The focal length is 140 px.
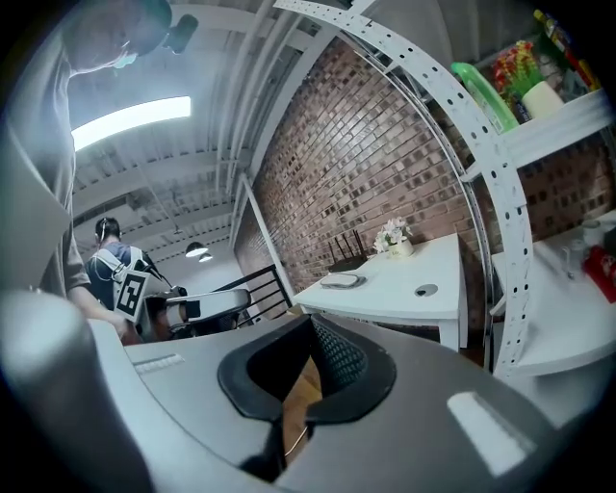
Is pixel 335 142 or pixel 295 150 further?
pixel 295 150

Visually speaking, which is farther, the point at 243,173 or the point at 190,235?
the point at 190,235

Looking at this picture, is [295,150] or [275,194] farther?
[275,194]

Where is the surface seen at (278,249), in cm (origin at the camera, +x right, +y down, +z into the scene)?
(-48.4, 14.3, 228.6)

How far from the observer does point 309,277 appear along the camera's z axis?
5.951 ft

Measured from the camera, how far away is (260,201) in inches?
91.55

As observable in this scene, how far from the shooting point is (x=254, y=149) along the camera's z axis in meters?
2.231

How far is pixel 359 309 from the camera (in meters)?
0.432

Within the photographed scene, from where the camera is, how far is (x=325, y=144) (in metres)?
1.029

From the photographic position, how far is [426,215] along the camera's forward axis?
665mm

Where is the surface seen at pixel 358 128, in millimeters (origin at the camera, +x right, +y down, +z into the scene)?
(326, -739, 789)

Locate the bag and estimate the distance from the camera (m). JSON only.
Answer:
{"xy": [338, 280], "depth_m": 0.716}

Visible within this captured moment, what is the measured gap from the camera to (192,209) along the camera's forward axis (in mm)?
3047

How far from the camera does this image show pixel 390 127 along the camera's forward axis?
2.112ft

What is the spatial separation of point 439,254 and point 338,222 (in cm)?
79.6

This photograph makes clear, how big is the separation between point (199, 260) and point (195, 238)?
774 millimetres

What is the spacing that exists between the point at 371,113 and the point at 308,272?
1672 millimetres

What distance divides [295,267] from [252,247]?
1.809 meters
